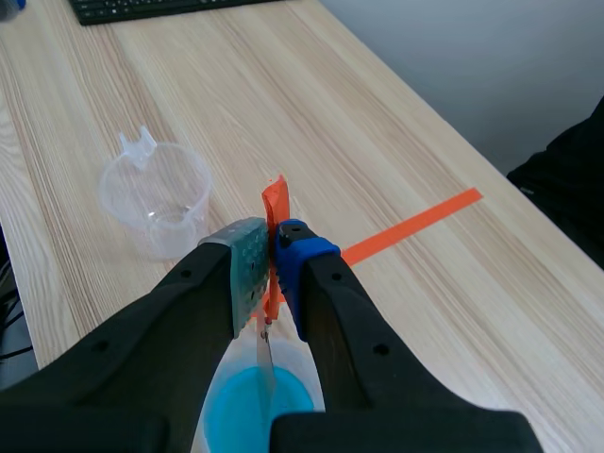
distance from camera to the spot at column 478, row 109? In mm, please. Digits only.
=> 951
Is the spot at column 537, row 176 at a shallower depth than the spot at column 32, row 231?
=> no
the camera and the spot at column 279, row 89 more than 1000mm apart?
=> no
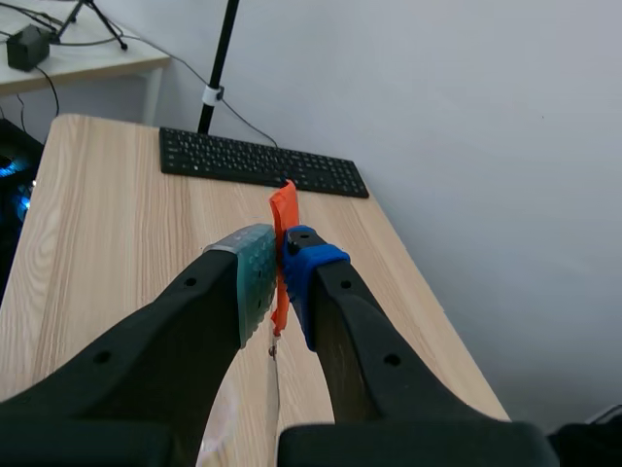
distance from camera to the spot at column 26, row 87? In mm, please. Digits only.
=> 639
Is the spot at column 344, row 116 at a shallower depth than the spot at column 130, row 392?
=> no
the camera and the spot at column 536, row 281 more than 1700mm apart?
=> no
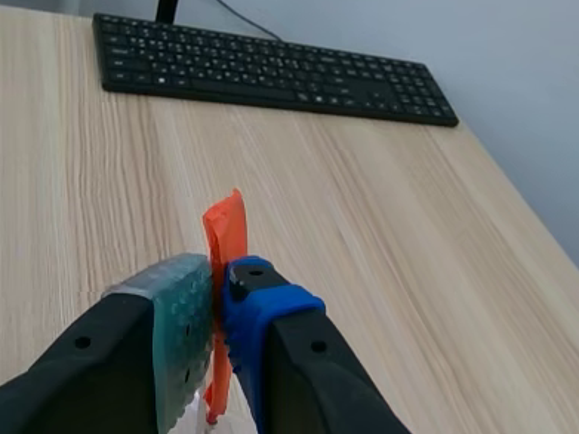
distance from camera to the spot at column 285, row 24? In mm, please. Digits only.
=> 837
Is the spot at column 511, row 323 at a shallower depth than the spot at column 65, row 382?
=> no
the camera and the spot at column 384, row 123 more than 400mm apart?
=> yes
